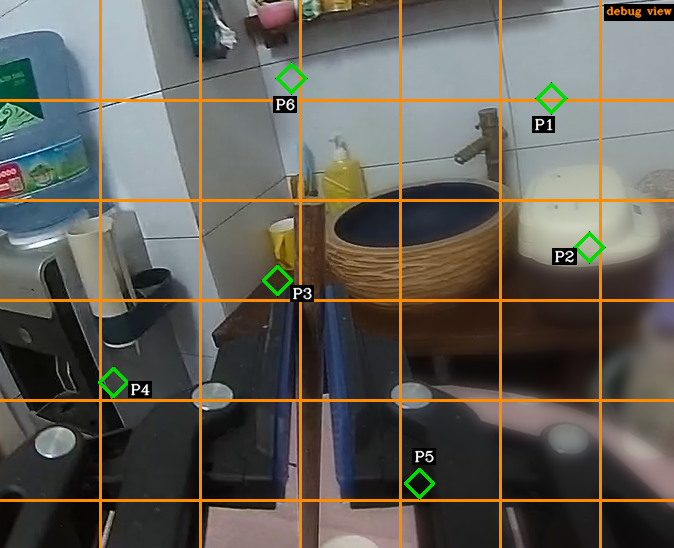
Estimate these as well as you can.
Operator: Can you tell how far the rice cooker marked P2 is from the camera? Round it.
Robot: 66 centimeters
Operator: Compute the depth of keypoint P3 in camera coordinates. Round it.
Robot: 118 centimeters
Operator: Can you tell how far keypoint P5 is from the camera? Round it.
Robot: 7 centimeters
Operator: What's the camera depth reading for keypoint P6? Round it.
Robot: 119 centimeters
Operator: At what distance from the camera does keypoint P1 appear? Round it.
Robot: 102 centimeters
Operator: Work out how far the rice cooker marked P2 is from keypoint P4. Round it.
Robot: 90 centimeters
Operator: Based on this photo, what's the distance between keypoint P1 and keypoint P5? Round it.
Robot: 113 centimeters
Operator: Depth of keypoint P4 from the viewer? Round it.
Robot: 96 centimeters
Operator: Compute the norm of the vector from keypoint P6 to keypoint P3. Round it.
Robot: 50 centimeters
